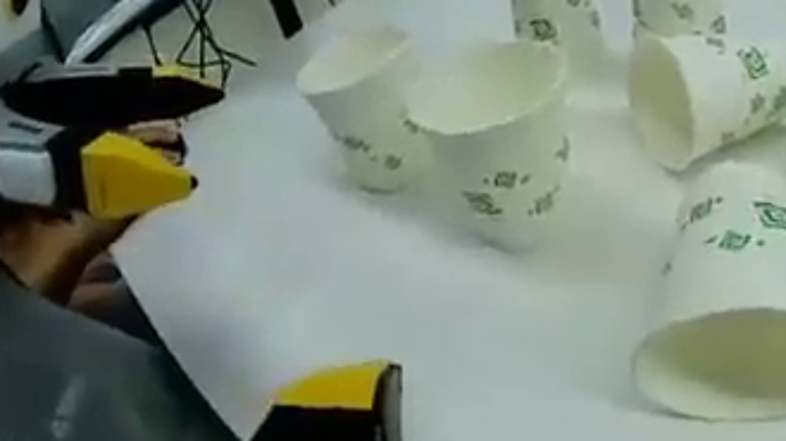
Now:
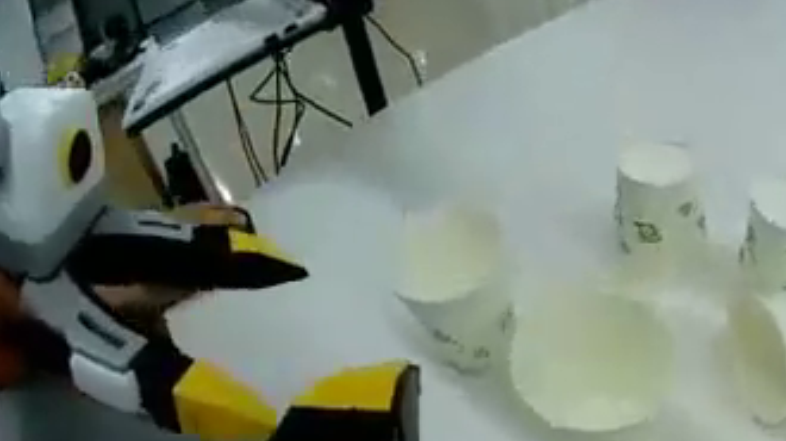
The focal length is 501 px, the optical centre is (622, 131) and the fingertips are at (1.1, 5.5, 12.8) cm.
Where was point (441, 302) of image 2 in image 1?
[343, 91]
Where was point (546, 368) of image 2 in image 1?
[435, 100]
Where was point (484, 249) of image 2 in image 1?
[384, 47]
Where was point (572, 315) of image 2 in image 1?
[465, 62]
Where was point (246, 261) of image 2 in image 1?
[167, 85]
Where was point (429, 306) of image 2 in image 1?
[333, 99]
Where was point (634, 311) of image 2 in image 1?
[524, 48]
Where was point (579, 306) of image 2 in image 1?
[472, 56]
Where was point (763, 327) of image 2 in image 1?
[657, 67]
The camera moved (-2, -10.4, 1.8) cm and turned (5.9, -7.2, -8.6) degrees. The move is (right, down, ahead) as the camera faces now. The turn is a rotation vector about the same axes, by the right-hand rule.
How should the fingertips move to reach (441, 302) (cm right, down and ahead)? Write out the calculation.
In image 1: (343, 91)
Lens distortion: too large to triangulate
Depth by eye ≈ 23.4 cm
Right of the camera ≈ -9.3 cm
Down from the camera ≈ 8.8 cm
Offset = (right, down, depth) - fingertips = (-9.3, 8.8, 23.4) - (1.1, 5.5, 12.8) = (-10.4, 3.3, 10.6) cm
Between the fingers? no
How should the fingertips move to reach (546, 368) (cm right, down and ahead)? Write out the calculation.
In image 1: (435, 100)
Lens distortion: too large to triangulate
Depth by eye ≈ 19.7 cm
Right of the camera ≈ -3.3 cm
Down from the camera ≈ 10.2 cm
Offset = (right, down, depth) - fingertips = (-3.3, 10.2, 19.7) - (1.1, 5.5, 12.8) = (-4.4, 4.7, 6.9) cm
Between the fingers? no
